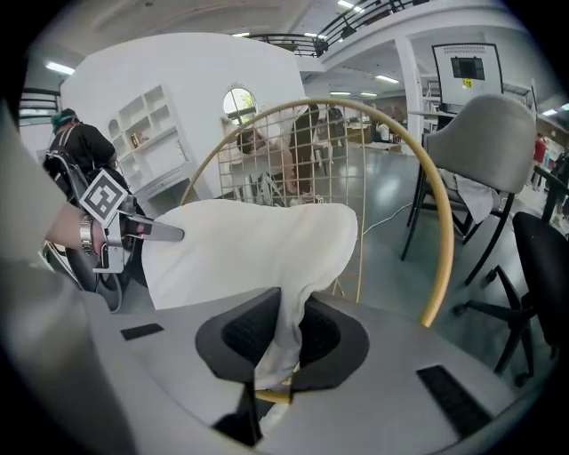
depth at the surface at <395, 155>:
2.114 m
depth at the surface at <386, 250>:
0.713 m
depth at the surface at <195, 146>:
1.478 m
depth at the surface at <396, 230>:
0.800 m
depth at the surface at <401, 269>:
0.588 m
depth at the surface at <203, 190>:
1.575 m
